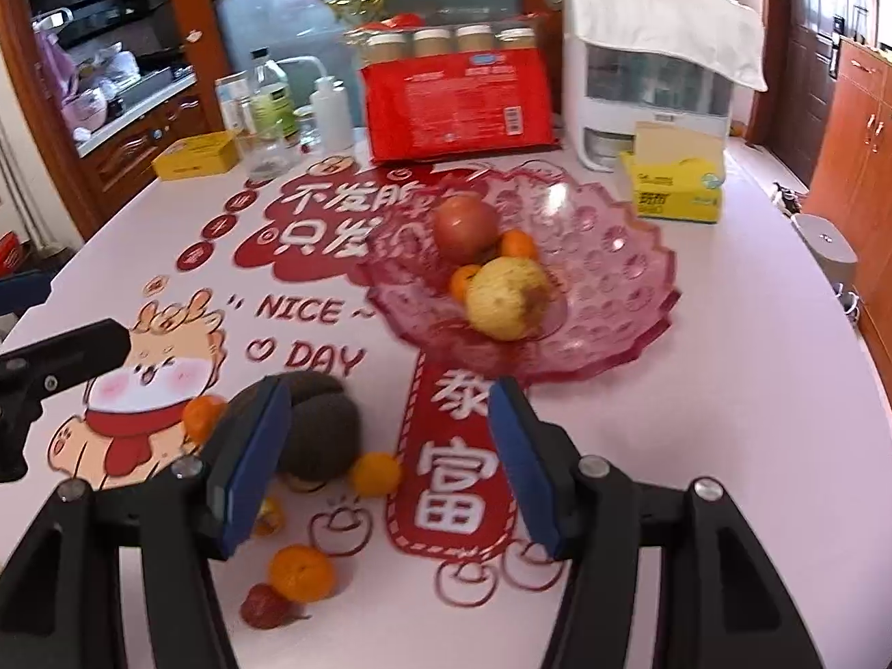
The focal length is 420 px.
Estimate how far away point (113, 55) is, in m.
1.38
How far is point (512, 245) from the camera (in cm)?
38.2
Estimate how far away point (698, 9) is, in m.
0.34
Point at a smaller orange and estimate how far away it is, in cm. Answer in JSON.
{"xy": [301, 571], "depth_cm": 19.8}
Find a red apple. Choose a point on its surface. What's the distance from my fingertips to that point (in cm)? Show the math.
Where the fingertips would meet: pixel (392, 390), depth: about 12.9 cm
Red apple: pixel (464, 223), depth: about 37.2 cm
Ahead = object depth - fingertip depth = 37.2 - 12.9 = 24.3 cm
Right of the fingertips: about 6.8 cm
Down from the fingertips: about -8.4 cm
Total distance = sqrt(ahead^2 + right^2 + down^2) = sqrt(24.3^2 + 6.8^2 + (-8.4)^2) = 26.6 cm
